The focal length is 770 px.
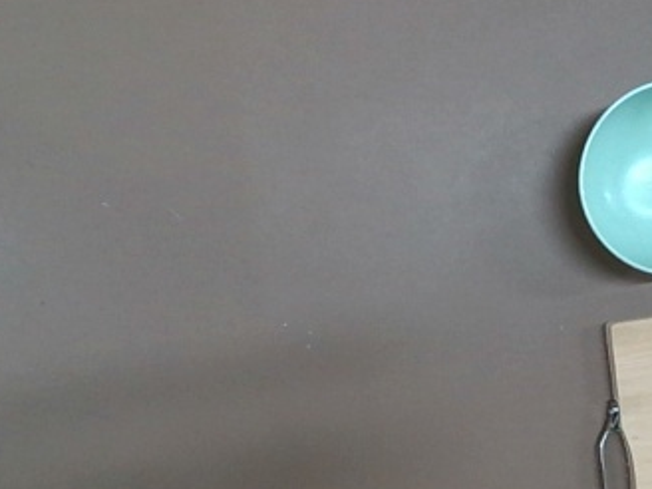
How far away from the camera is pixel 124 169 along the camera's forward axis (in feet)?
1.978

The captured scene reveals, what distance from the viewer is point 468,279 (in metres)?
0.577

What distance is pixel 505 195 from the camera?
0.575 meters

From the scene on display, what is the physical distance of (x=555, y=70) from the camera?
57.1 cm

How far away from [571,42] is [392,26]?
0.133 meters

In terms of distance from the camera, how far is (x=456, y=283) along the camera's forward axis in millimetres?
578

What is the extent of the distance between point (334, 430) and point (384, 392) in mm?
48

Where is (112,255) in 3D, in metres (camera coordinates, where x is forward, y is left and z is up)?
(0.604, 0.162, -0.009)

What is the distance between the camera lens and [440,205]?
1.901ft

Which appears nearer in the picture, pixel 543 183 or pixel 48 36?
pixel 543 183

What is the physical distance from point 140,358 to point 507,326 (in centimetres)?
28.3

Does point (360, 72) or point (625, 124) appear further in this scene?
point (360, 72)

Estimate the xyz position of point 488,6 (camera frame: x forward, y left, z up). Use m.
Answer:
(0.576, -0.121, 0.175)

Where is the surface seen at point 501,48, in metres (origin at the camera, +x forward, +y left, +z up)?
(0.575, -0.131, 0.145)

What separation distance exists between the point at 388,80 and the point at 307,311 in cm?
18.3

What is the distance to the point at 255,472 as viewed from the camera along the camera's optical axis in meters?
0.592

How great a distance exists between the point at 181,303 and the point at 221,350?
4.7 cm

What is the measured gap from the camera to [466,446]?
0.576 m

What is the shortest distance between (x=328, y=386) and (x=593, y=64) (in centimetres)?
31.3

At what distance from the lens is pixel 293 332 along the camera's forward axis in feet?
1.935
